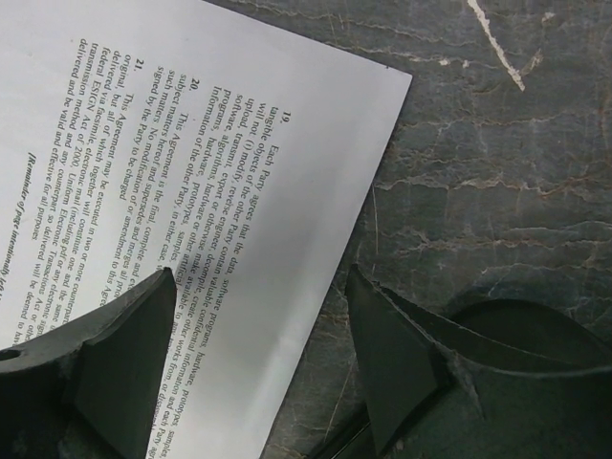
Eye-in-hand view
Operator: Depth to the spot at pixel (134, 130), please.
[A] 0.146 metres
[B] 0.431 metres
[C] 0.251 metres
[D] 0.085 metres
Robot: A
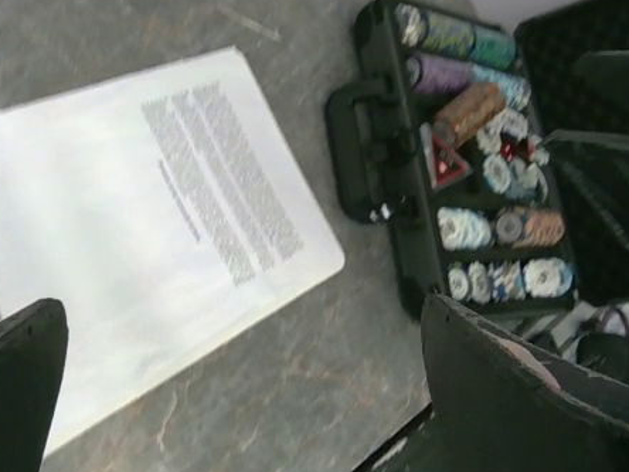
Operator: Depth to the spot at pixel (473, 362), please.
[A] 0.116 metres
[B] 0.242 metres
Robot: A
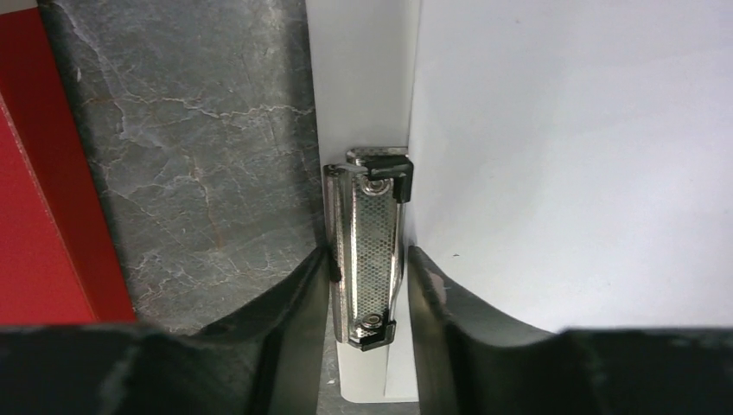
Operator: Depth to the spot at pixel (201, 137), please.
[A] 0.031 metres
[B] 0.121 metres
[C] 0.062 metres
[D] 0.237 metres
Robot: B
